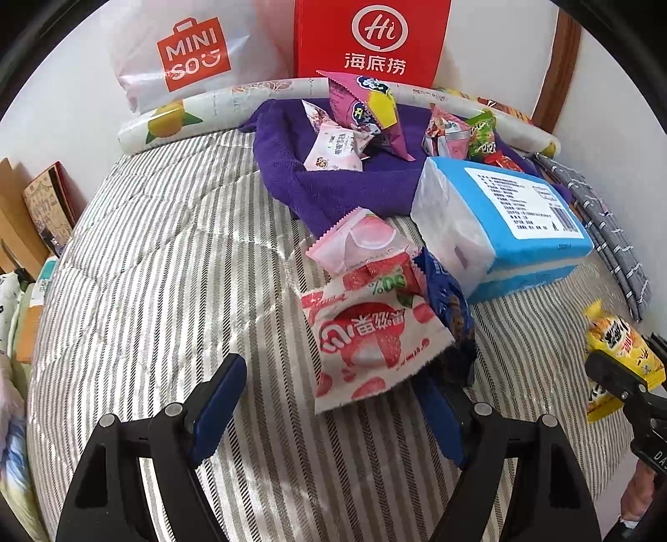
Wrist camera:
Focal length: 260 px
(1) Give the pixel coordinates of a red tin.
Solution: Not visible.
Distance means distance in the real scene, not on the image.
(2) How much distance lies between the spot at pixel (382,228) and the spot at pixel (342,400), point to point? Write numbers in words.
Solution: Four inches.
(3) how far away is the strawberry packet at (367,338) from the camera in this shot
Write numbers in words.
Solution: Four inches.
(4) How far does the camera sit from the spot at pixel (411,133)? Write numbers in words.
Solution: Eleven inches.
